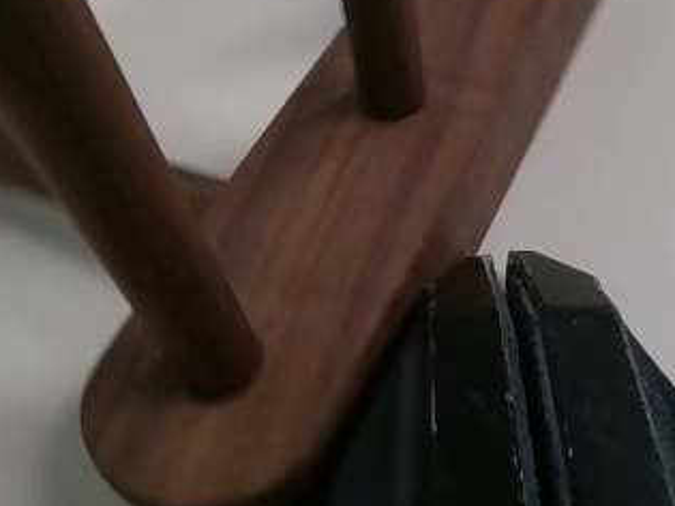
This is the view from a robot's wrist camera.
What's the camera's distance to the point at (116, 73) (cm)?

The depth is 6.5 cm.

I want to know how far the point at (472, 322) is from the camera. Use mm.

It's roughly 76 mm from the lens.

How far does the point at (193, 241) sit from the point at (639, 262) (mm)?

I'd say 55 mm.

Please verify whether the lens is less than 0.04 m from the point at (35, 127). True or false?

false

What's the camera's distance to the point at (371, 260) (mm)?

It's roughly 89 mm from the lens.

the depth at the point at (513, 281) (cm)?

Approximately 8.4 cm.

